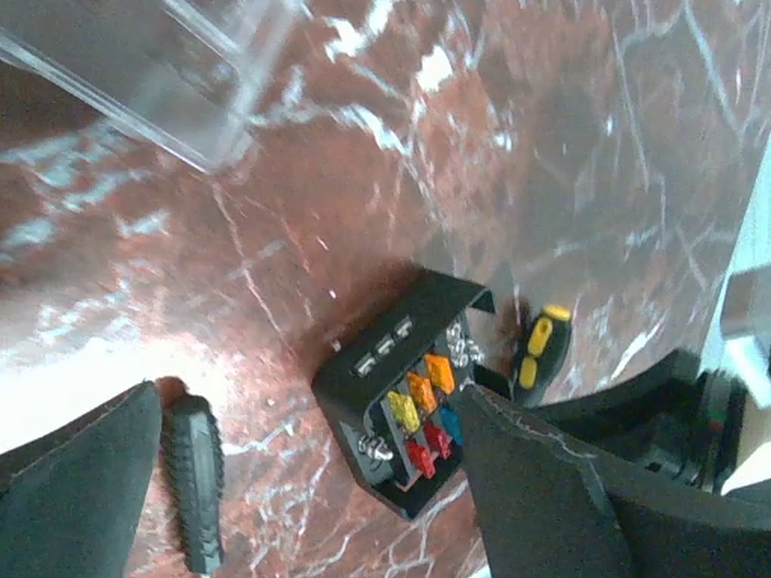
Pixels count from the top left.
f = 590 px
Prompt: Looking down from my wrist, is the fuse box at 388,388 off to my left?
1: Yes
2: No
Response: 2

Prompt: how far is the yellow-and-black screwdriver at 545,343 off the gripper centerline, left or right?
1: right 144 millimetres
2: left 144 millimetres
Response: 1

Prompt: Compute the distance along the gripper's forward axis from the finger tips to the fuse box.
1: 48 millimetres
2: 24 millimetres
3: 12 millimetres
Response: 1

